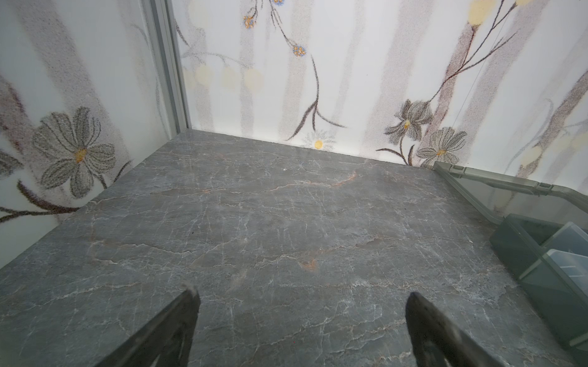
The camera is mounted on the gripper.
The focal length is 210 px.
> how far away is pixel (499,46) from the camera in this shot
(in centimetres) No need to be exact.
37
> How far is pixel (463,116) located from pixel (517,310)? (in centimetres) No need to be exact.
36
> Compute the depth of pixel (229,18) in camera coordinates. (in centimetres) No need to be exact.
38
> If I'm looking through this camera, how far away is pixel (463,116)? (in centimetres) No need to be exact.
43
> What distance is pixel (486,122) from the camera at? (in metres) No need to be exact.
0.43
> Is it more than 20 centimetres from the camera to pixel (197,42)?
yes
